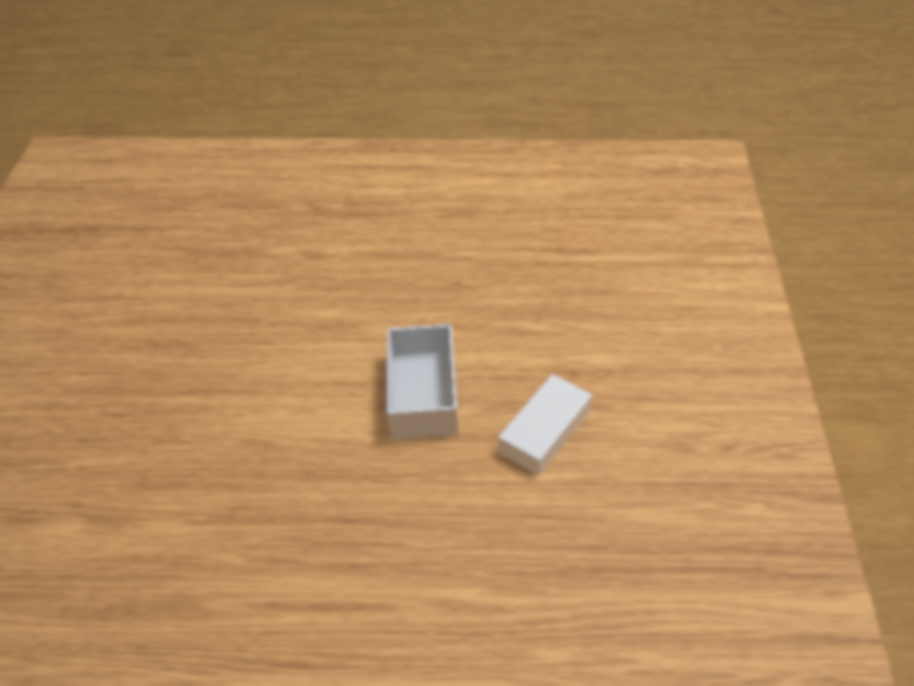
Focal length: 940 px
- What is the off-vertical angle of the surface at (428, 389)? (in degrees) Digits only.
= 90
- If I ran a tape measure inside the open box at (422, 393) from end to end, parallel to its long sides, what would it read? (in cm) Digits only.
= 7.7
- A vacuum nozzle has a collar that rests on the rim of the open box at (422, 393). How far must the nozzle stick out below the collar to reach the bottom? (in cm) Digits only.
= 2.9
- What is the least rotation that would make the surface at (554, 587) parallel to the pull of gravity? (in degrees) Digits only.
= 90
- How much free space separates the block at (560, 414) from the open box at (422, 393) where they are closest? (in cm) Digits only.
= 3.3
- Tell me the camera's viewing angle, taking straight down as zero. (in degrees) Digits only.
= 43
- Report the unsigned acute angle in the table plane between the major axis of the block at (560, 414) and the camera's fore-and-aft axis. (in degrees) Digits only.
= 40
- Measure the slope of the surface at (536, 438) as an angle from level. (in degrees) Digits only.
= 0
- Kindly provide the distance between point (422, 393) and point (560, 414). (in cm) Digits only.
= 10.7
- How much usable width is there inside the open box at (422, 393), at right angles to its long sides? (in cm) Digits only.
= 4.4
